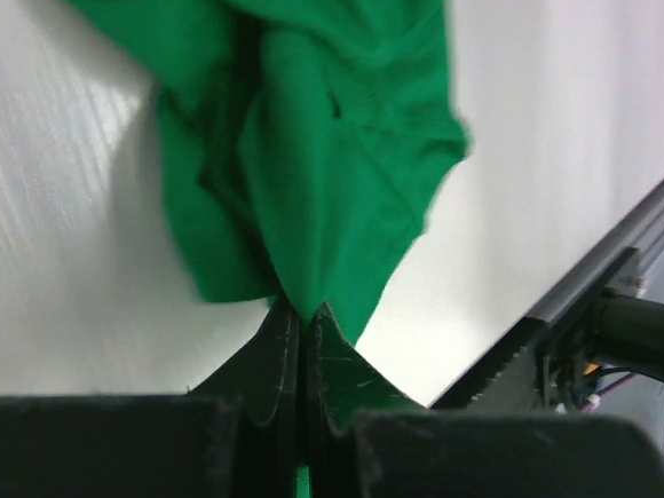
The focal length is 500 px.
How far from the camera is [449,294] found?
29.2 cm

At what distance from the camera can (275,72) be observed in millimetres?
153

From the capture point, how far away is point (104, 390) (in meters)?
0.16

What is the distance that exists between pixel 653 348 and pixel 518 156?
0.21 metres

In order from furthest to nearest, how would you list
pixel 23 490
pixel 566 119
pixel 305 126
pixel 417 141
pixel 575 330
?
pixel 575 330
pixel 566 119
pixel 417 141
pixel 305 126
pixel 23 490

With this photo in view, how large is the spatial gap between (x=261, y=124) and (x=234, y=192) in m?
0.02

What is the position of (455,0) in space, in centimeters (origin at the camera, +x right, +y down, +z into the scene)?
(5.9, -12.1, 24.2)

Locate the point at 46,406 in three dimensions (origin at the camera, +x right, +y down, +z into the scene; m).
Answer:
(-0.019, 0.011, 0.032)

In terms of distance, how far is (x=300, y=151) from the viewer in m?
0.15

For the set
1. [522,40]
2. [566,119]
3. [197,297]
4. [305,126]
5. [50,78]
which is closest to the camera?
[50,78]

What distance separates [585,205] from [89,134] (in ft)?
1.27

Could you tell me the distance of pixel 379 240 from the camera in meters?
0.22

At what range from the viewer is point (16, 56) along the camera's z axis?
12.1 cm

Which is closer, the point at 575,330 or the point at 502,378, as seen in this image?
the point at 502,378

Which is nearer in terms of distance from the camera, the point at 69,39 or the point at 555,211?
the point at 69,39

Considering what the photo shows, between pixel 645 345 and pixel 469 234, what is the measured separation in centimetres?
22.0

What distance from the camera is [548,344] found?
393 mm

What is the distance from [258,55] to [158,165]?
0.158 feet

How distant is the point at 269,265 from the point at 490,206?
178 mm

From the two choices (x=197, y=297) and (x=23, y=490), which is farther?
(x=197, y=297)

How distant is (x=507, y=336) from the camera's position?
14.53 inches

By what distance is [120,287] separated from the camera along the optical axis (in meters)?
0.15

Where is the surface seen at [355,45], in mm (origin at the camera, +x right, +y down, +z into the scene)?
(8, -71, 173)
